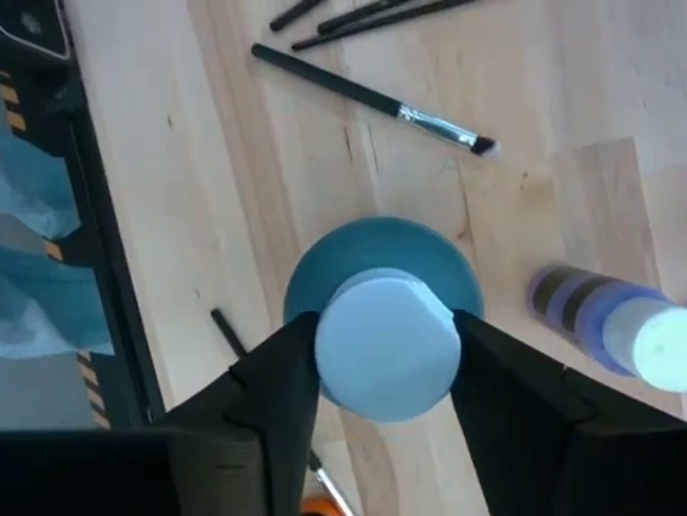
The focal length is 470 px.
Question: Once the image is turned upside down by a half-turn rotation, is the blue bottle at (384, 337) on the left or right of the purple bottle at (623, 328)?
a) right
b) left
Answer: a) right

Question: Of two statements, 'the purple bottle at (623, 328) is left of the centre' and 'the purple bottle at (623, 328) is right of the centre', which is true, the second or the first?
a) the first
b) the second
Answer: b) the second

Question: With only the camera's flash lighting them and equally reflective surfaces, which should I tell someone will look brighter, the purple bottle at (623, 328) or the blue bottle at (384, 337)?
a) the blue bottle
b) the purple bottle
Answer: a) the blue bottle

